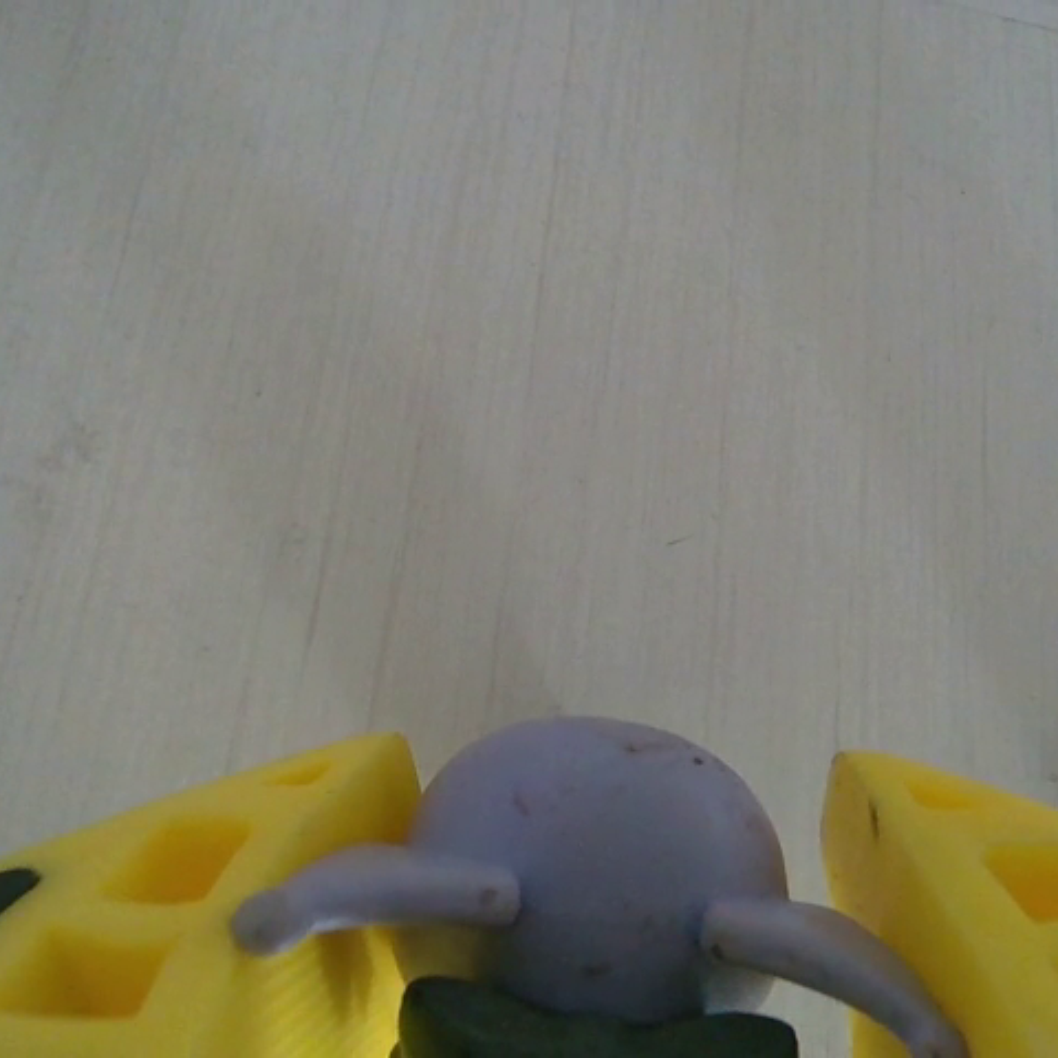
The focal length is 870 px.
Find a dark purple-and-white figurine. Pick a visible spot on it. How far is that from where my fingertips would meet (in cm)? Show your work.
Where the fingertips would meet: at (629, 794), depth ≈ 9.5 cm
Dark purple-and-white figurine: at (587, 869), depth ≈ 7.0 cm
Ahead = object depth - fingertip depth = 7.0 - 9.5 = -2.5 cm
Right of the fingertips ≈ -0.4 cm
Down from the fingertips ≈ -0.2 cm
Distance = √(ahead² + right² + down²) = √((-2.5)² + (-0.4)² + (-0.2)²) = 2.5 cm
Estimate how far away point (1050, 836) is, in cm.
7.1
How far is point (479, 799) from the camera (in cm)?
7.5
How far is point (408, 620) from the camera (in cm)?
12.1
